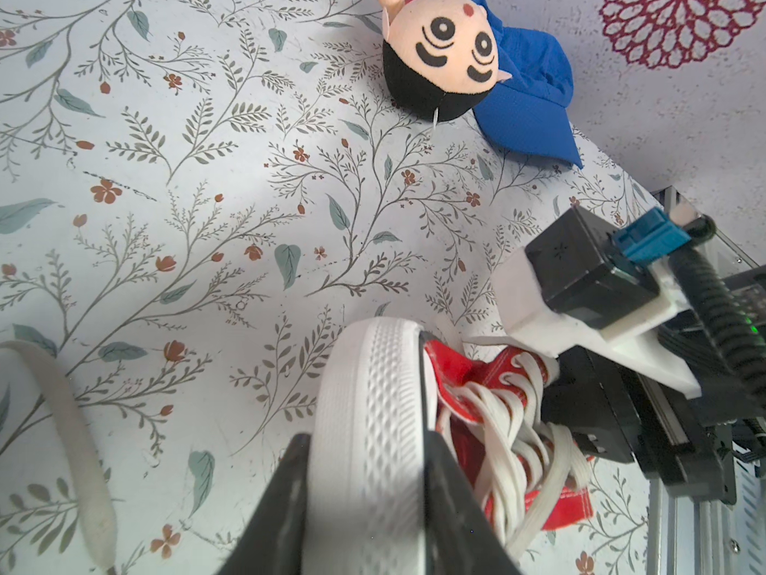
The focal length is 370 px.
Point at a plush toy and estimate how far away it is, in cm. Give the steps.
Position in the image: (440, 47)
Endpoints: (383, 51), (487, 16)
Span in pixels = sqrt((487 - 383)^2 + (51 - 16)^2) = 110 px
Actual span ≈ 10.6 cm
Depth = focal length * actual span / span in pixels = 370 * 10.6 / 110 = 35.7 cm
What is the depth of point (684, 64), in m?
0.492
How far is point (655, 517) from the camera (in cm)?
30.2
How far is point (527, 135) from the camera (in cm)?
43.1
